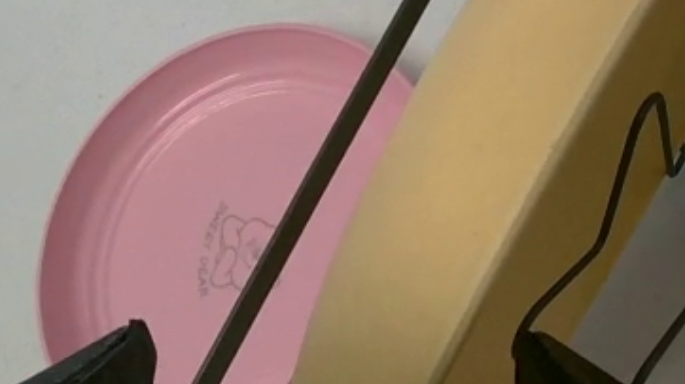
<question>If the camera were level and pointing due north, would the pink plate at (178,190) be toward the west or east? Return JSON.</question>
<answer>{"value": "west"}</answer>
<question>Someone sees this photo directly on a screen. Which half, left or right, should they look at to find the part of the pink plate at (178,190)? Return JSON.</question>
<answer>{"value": "left"}</answer>
